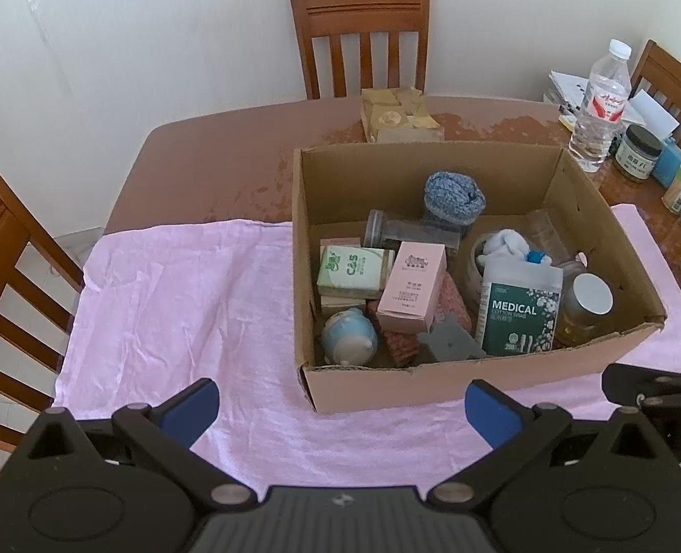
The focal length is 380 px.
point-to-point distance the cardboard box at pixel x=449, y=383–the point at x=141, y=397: 10.4 in
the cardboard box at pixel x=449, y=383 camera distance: 9.4 in
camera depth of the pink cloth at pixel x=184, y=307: 14.0 in
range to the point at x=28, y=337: 17.9 in
